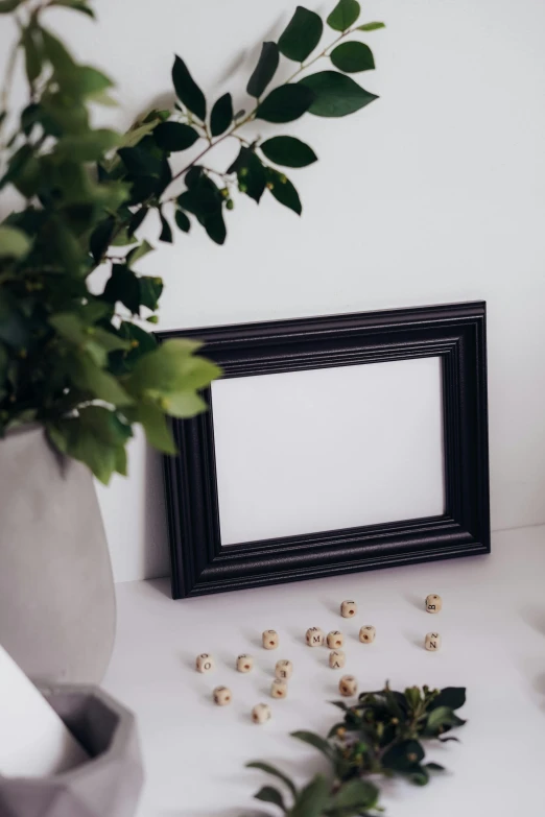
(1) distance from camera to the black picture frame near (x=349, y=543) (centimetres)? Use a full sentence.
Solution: Relative to the camera, the black picture frame near (x=349, y=543) sits at a depth of 90.7 centimetres.
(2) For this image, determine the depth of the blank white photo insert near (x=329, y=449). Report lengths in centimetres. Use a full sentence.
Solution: The blank white photo insert near (x=329, y=449) has a depth from the camera of 90.4 centimetres.
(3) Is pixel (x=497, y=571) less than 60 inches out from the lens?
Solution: yes
